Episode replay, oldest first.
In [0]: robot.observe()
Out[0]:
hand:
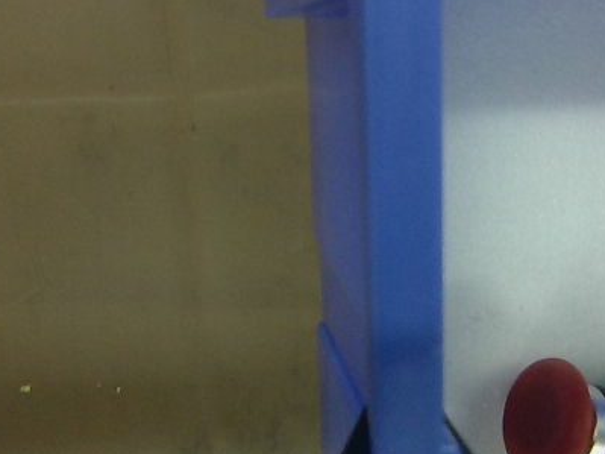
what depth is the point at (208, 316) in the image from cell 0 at ~35.6 cm
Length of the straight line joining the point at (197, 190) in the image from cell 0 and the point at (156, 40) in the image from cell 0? ~7.1 cm
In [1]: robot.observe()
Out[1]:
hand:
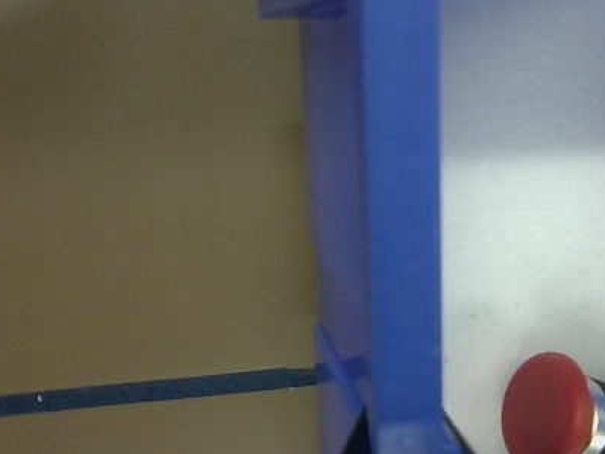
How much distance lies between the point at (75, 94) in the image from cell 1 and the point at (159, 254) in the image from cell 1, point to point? ~8.0 cm
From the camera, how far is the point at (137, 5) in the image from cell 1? ~31.1 cm
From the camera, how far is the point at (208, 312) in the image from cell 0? ~35.6 cm
